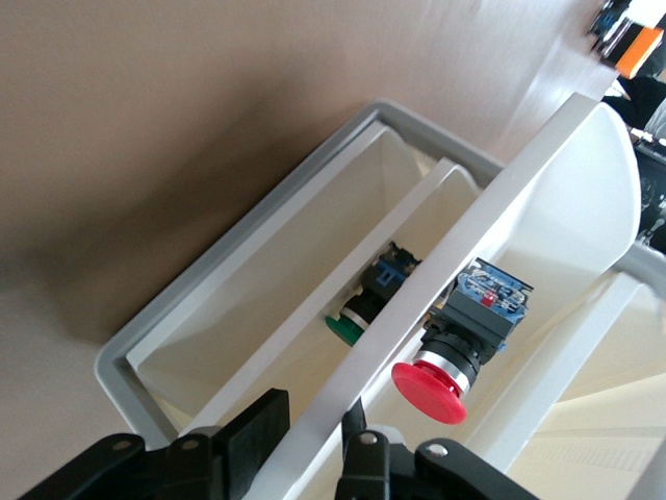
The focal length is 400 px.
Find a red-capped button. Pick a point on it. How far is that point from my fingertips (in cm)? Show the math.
Where the fingertips would meet: at (310, 407), depth ~ 16.4 cm
Red-capped button: at (427, 385), depth ~ 16.5 cm
Ahead = object depth - fingertip depth = 16.5 - 16.4 = 0.1 cm
Right of the fingertips ~ 4.8 cm
Down from the fingertips ~ -0.8 cm
Total distance = sqrt(ahead**2 + right**2 + down**2) = sqrt(0.1**2 + 4.8**2 + (-0.8)**2) = 4.9 cm
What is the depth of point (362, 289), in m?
0.294
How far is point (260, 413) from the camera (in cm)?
13.4
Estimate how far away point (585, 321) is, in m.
0.233
